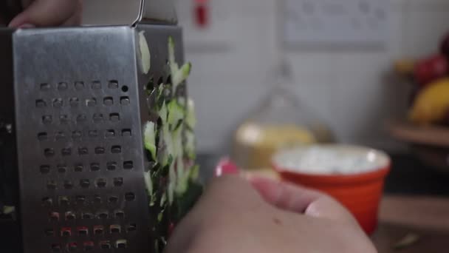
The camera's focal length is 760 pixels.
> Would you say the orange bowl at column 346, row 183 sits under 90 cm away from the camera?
Yes.
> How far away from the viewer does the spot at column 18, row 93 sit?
The camera is separated from the spot at column 18, row 93 by 47.4 cm.
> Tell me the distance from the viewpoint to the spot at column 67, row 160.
From the lens, the spot at column 67, row 160 is about 48.0 cm away.
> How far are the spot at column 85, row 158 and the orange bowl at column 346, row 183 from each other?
Measured point to point, the spot at column 85, row 158 and the orange bowl at column 346, row 183 are 27.6 cm apart.
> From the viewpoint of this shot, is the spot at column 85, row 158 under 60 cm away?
Yes.
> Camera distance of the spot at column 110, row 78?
Relative to the camera, the spot at column 110, row 78 sits at a depth of 47.1 cm.
